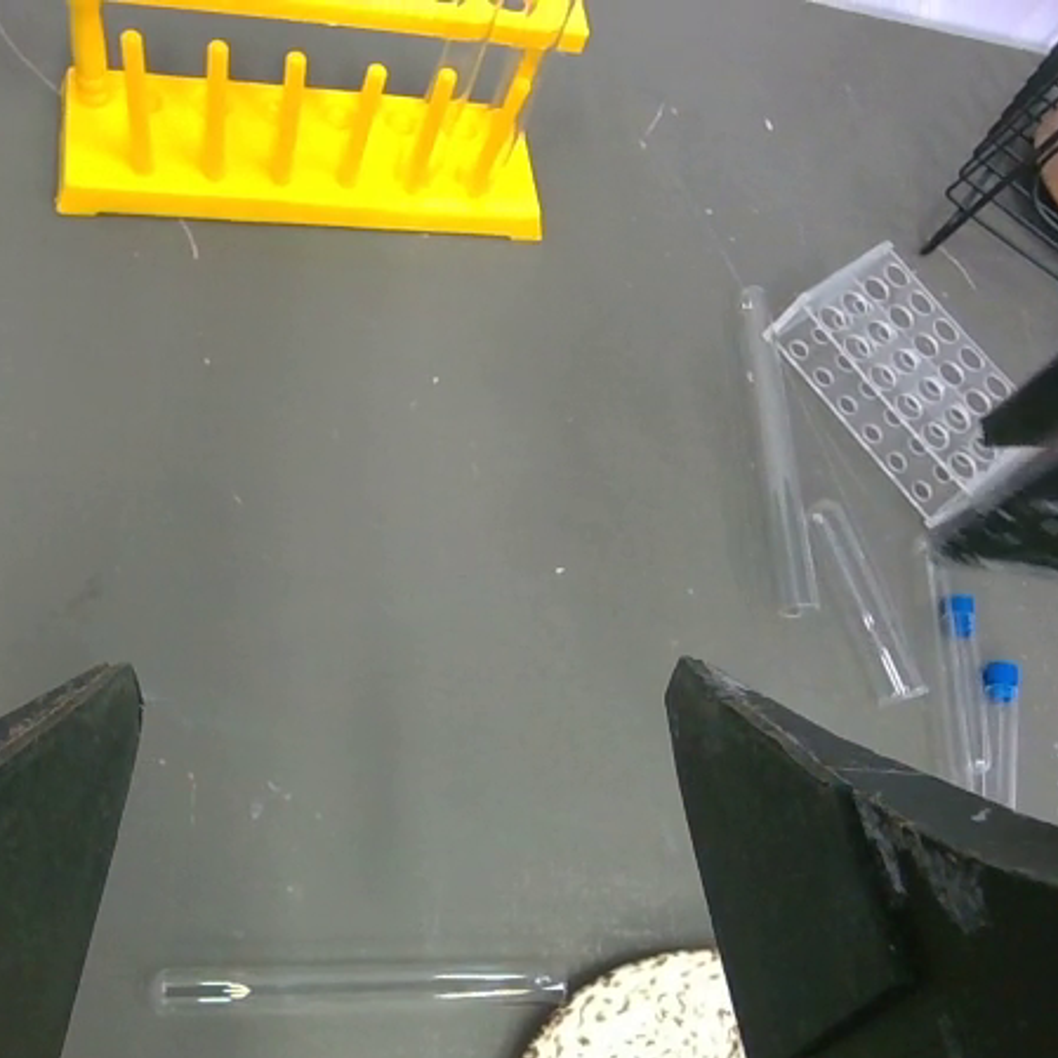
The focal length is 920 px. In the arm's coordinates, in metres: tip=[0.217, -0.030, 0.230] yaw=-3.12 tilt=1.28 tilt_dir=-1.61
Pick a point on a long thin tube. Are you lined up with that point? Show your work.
Long thin tube: pixel (373, 983)
Going straight down, the gripper lands at: (281, 842)
Offset right in the image ≈ 0.036 m
Offset up in the image ≈ -0.048 m
Image right, in the arm's axes = (cos(yaw), sin(yaw)) = (cos(-3.12), sin(-3.12)) = (-1.000, -0.022)
Image up, in the arm's axes = (-sin(yaw), cos(yaw)) = (0.022, -1.000)
Move = offset right × image right + offset up × image up = 0.036 × (-1.000, -0.022) + (-0.048) × (0.022, -1.000) = (-0.037, 0.047) m
New position = tip + move = (0.217, -0.030) + (-0.037, 0.047) = (0.180, 0.017) m
Distance to move = √((-0.037)² + 0.047²) = 0.060 m
Lined up (within 0.02 m)? 0.060 ≥ 0.02, so no
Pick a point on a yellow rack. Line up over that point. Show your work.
Yellow rack: pixel (210, 147)
Going straight down, the gripper lands at: (281, 842)
Offset right in the image ≈ -0.053 m
Offset up in the image ≈ 0.294 m
Image right, in the arm's axes = (cos(yaw), sin(yaw)) = (cos(-3.12), sin(-3.12)) = (-1.000, -0.022)
Image up, in the arm's axes = (-sin(yaw), cos(yaw)) = (0.022, -1.000)
Move = offset right × image right + offset up × image up = -0.053 × (-1.000, -0.022) + 0.294 × (0.022, -1.000) = (0.059, -0.293) m
New position = tip + move = (0.217, -0.030) + (0.059, -0.293) = (0.276, -0.323) m
Distance to move = √(0.059² + (-0.293)²) = 0.299 m
Lined up to begin with (within 0.02 m)? 0.299 ≥ 0.02, so no
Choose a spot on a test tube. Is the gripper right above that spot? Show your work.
Test tube: pixel (766, 382)
Going straight down, the gripper lands at: (281, 842)
Offset right in the image ≈ 0.236 m
Offset up in the image ≈ 0.235 m
Image right, in the arm's axes = (cos(yaw), sin(yaw)) = (cos(-3.12), sin(-3.12)) = (-1.000, -0.022)
Image up, in the arm's axes = (-sin(yaw), cos(yaw)) = (0.022, -1.000)
Move = offset right × image right + offset up × image up = 0.236 × (-1.000, -0.022) + 0.235 × (0.022, -1.000) = (-0.231, -0.240) m
New position = tip + move = (0.217, -0.030) + (-0.231, -0.240) = (-0.014, -0.270) m
Distance to move = √((-0.231)² + (-0.240)²) = 0.333 m
Lined up (within 0.02 m)? 0.333 ≥ 0.02, so no
